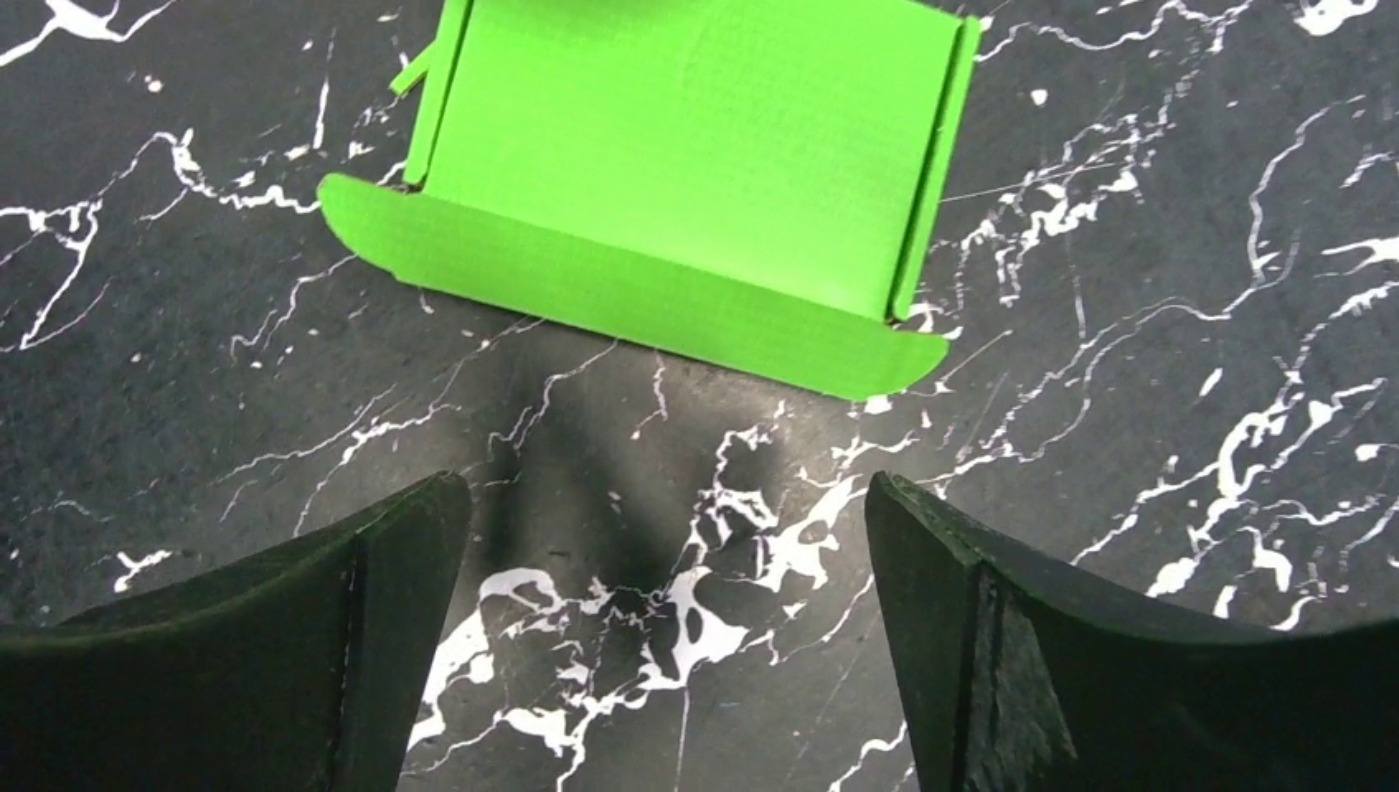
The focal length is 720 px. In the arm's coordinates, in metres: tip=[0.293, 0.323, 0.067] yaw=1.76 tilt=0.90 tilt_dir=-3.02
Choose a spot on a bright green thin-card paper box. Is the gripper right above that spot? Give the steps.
Bright green thin-card paper box: at (682, 155)
Where the gripper would land: (653, 471)
Error right in the picture ≈ 0.006 m
Error up in the picture ≈ 0.079 m
Picture right, in the arm's axes = (cos(yaw), sin(yaw)) = (cos(1.76), sin(1.76)) = (-0.188, 0.982)
Picture up, in the arm's axes = (-sin(yaw), cos(yaw)) = (-0.982, -0.188)
Move = error right * picture right + error up * picture up = 0.006 * (-0.188, 0.982) + 0.079 * (-0.982, -0.188) = (-0.079, -0.009) m
New position = tip + move = (0.293, 0.323) + (-0.079, -0.009) = (0.214, 0.314) m
Length of the move = sqrt((-0.079)^2 + (-0.009)^2) = 0.080 m
Lined up (within 0.02 m)? 0.080 >= 0.02, so no
